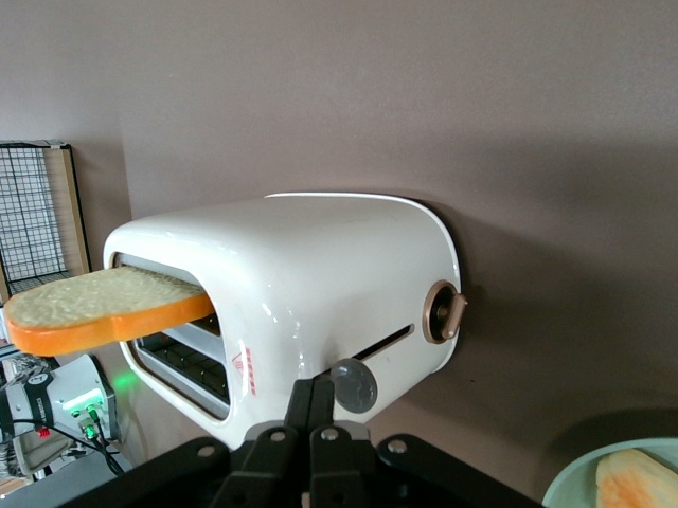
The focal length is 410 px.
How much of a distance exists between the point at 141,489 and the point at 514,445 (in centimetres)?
27.1

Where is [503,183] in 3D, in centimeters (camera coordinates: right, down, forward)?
(10.0, -4.5, 25.5)

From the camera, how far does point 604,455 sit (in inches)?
8.95

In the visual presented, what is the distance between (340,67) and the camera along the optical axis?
32.2 cm

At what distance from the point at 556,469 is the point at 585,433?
38 millimetres

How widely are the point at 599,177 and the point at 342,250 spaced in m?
0.145

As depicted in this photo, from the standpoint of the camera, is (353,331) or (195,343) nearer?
(353,331)

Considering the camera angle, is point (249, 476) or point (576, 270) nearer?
point (249, 476)

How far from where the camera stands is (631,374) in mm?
228

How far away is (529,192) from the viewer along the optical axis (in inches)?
9.69

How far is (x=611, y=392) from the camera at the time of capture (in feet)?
0.779

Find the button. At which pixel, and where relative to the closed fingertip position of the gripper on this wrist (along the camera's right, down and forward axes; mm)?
[354,385], offset (14, 3, 21)

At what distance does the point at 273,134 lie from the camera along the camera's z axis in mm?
391

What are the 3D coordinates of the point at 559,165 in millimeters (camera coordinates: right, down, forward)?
(124, -51, 232)

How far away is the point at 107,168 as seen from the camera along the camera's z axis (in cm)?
70.1

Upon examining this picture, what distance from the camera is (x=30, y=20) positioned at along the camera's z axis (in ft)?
2.682

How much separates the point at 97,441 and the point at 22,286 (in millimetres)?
410
